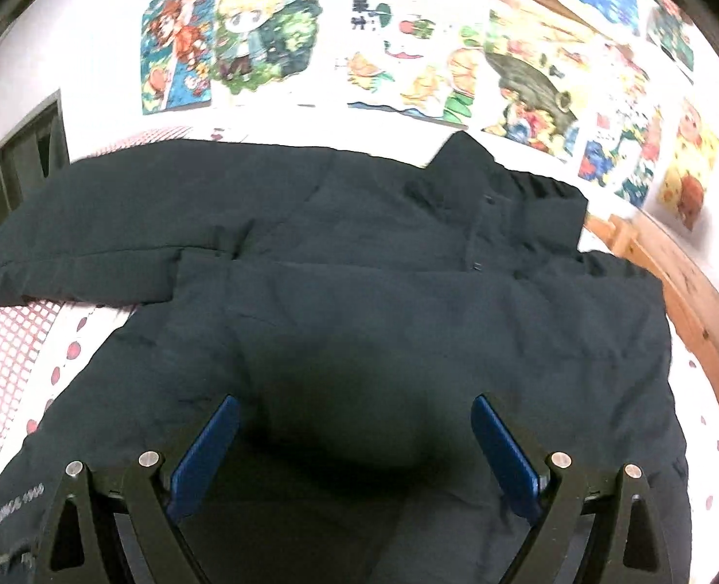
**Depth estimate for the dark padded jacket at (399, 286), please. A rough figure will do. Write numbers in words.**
ten inches

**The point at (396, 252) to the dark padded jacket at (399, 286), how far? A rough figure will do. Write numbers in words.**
two inches

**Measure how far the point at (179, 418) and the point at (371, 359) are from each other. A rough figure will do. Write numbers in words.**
five inches

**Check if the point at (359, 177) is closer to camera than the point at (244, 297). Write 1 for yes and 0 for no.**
0

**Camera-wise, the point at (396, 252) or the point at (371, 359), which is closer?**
the point at (371, 359)

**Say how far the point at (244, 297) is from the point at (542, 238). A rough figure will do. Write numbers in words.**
thirteen inches

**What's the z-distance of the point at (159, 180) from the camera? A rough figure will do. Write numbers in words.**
nine inches

